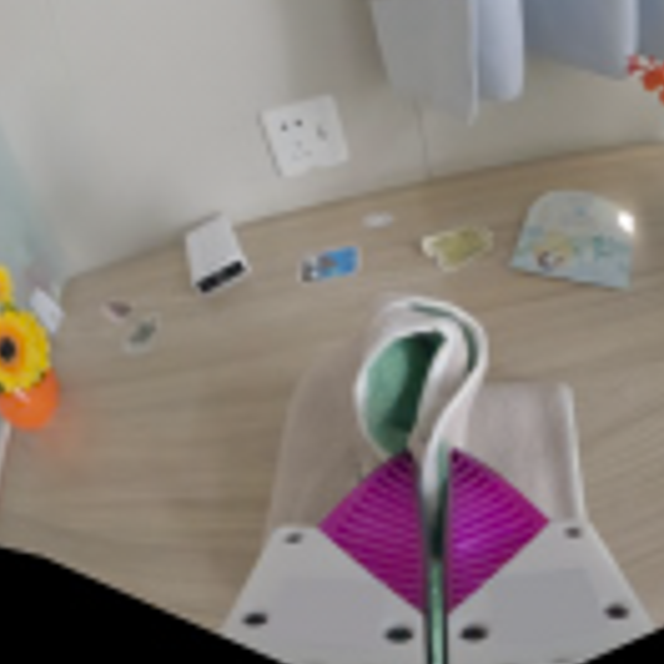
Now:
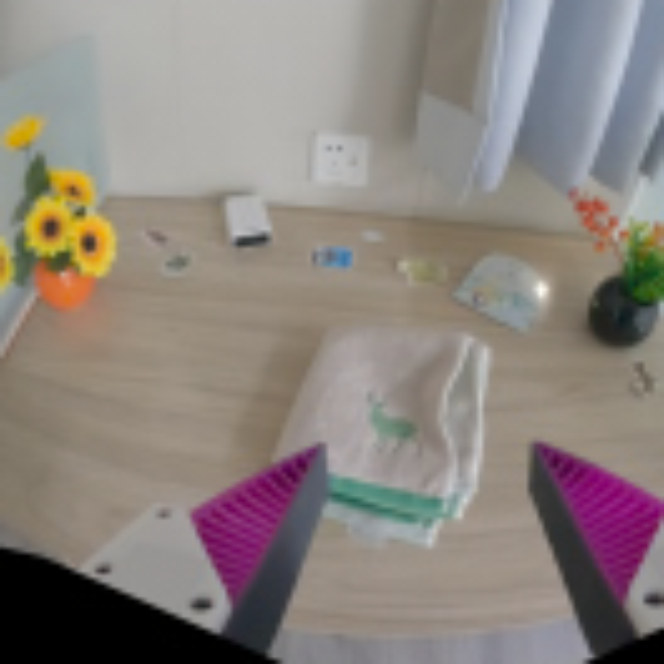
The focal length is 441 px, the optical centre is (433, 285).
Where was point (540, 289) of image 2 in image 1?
[625, 221]
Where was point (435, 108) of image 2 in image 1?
[392, 9]
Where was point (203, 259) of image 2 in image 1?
[171, 319]
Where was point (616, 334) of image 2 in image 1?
out of view
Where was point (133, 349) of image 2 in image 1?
[104, 464]
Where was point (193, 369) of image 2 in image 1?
[171, 478]
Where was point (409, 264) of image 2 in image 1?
[437, 240]
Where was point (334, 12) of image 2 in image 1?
out of view
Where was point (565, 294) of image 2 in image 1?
[660, 218]
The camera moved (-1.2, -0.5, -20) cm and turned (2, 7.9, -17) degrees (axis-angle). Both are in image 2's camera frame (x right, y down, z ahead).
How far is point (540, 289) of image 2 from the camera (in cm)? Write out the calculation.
In image 1: (625, 221)
Lens distortion: too large to triangulate
Estimated depth ≈ 66.4 cm
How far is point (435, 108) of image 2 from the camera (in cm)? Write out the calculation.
In image 1: (392, 9)
Lens distortion: too large to triangulate
Estimated depth ≈ 52.9 cm
